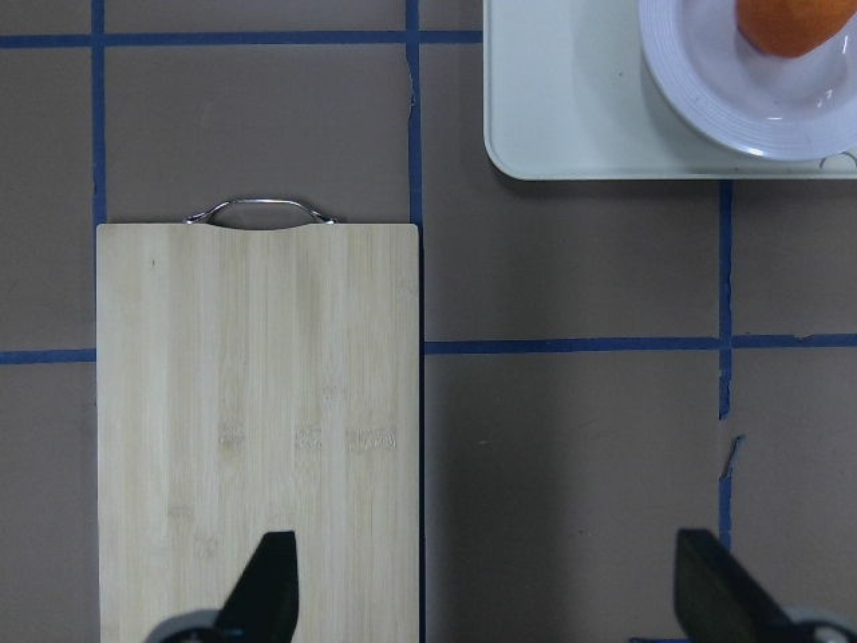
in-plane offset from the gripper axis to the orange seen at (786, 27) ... right: 23.2 cm, up: 23.3 cm
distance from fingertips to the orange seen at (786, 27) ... 43.7 cm
